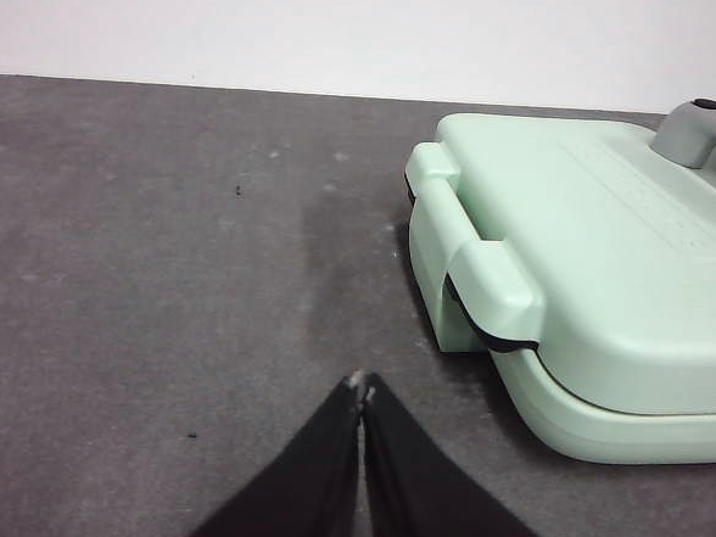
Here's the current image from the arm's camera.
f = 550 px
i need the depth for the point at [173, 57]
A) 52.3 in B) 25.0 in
B) 25.0 in
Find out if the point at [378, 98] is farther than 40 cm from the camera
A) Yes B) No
A) Yes
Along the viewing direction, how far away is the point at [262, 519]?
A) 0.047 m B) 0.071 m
B) 0.071 m
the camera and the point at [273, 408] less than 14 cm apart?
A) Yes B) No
B) No
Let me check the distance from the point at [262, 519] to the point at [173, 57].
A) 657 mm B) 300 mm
A) 657 mm
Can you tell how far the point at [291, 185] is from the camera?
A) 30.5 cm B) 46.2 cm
B) 46.2 cm
